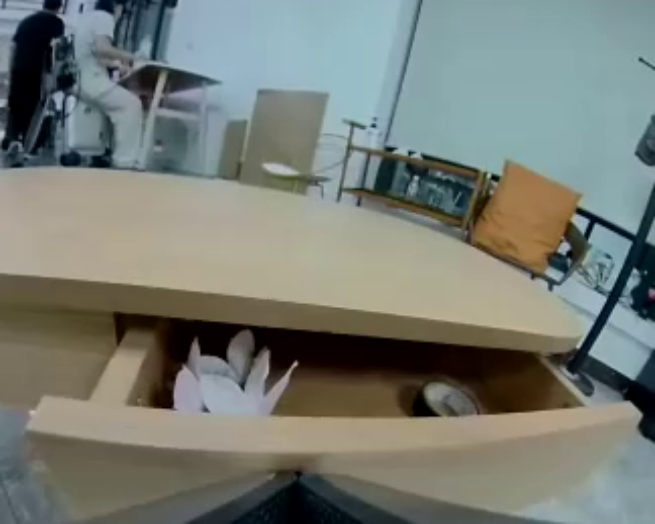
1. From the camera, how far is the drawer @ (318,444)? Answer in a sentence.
The drawer @ (318,444) is at a depth of 0.09 meters.
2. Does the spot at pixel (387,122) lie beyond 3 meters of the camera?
No
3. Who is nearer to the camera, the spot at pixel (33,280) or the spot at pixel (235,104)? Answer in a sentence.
Comparing how far the spot at pixel (33,280) and the spot at pixel (235,104) are from the camera, the nearer is the spot at pixel (33,280).
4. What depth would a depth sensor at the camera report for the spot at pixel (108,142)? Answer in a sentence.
Along the camera's viewing axis, the spot at pixel (108,142) is 2.04 meters out.
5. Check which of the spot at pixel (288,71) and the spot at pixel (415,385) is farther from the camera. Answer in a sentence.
When the spot at pixel (288,71) and the spot at pixel (415,385) are compared by camera distance, the farther is the spot at pixel (288,71).
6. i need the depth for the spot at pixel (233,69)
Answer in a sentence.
The camera is separated from the spot at pixel (233,69) by 2.30 meters.
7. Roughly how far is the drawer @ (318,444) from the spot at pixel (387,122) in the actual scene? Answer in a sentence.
Measured in 3D, the distance from the drawer @ (318,444) to the spot at pixel (387,122) is 2.08 meters.
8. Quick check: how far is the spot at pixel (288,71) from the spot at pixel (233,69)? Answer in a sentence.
The spot at pixel (288,71) and the spot at pixel (233,69) sit about 0.58 meters from each other.
